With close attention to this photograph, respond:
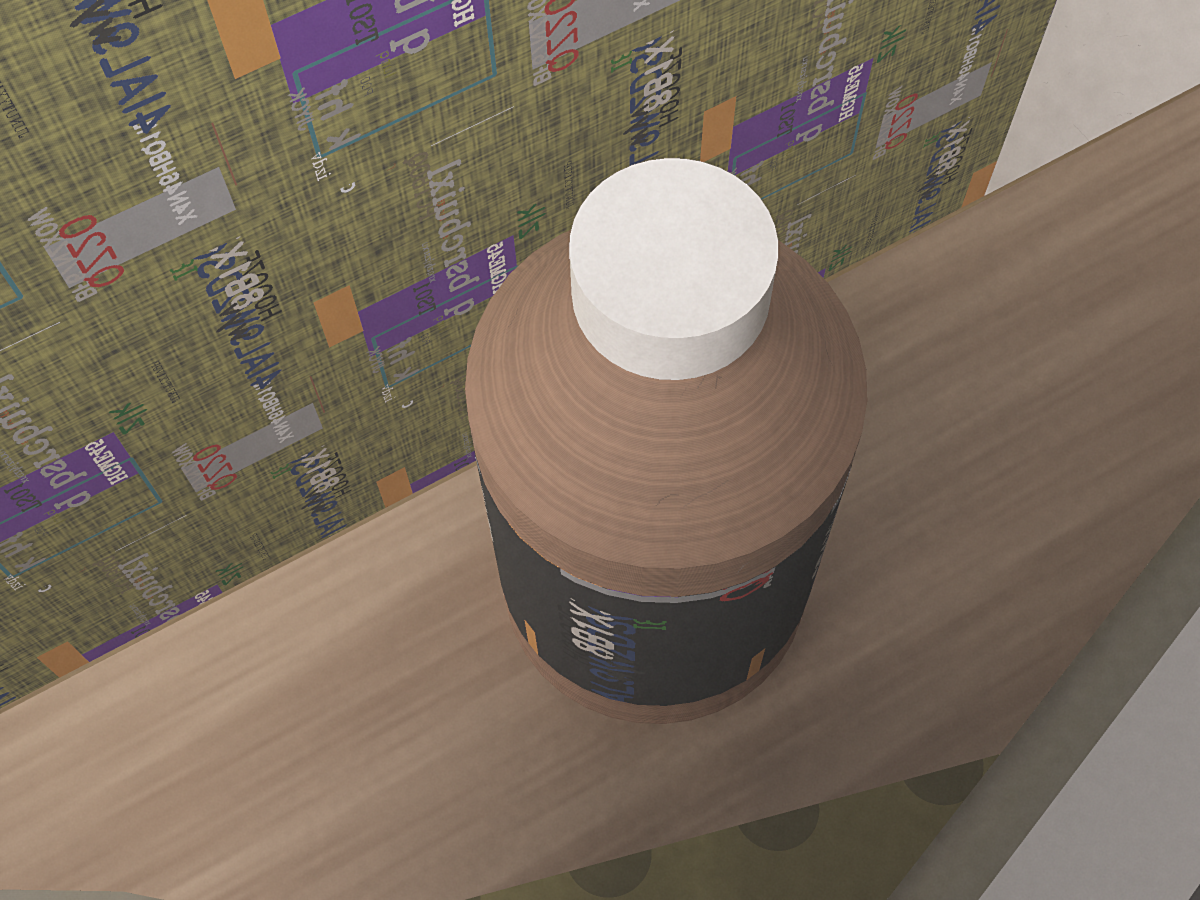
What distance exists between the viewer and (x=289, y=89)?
485 mm

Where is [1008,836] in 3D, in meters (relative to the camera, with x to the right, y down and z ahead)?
(0.034, 0.032, 0.134)

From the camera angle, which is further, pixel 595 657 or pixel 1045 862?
pixel 595 657

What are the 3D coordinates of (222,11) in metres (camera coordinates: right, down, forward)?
(-0.104, -0.120, 0.443)

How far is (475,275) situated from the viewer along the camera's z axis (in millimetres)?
633

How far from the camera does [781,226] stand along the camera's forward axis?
741mm

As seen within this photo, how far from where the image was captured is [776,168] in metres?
0.691

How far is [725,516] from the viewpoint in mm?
253

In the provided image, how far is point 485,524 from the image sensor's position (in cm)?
36.4

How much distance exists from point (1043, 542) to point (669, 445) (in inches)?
5.79

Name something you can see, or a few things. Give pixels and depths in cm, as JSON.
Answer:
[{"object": "bottle", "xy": [663, 442], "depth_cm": 24.6}]

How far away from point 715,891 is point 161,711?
124mm

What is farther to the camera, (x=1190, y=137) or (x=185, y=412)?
(x=185, y=412)

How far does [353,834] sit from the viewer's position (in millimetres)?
336

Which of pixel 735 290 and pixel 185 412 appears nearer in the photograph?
pixel 735 290

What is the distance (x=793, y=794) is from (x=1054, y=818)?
22.6 centimetres

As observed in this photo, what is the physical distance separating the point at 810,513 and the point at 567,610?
2.11 inches

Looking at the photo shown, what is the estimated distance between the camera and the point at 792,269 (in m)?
0.266
